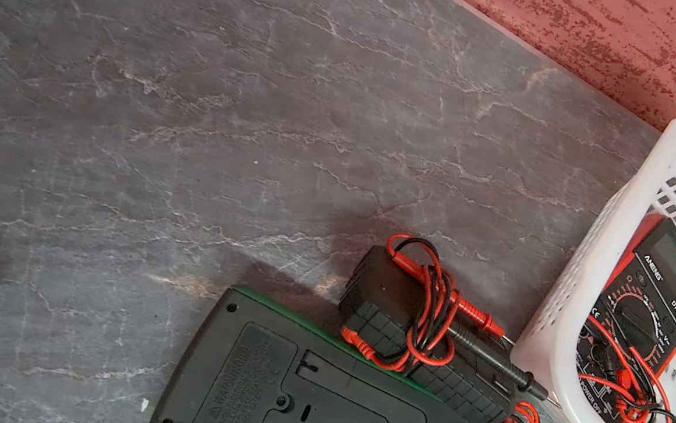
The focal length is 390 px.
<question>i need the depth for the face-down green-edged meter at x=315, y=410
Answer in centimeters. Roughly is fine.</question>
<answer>21 centimeters.</answer>
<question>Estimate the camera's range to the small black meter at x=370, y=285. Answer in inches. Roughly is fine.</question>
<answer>8 inches.</answer>
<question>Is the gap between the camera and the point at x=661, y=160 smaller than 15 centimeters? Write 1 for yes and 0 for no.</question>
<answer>0</answer>
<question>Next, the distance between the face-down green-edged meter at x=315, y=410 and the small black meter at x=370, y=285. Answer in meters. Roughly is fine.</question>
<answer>0.07 meters.</answer>
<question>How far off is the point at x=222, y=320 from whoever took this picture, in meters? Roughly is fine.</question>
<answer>0.22 meters.</answer>
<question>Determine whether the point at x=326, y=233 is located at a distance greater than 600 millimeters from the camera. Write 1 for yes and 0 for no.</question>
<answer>0</answer>
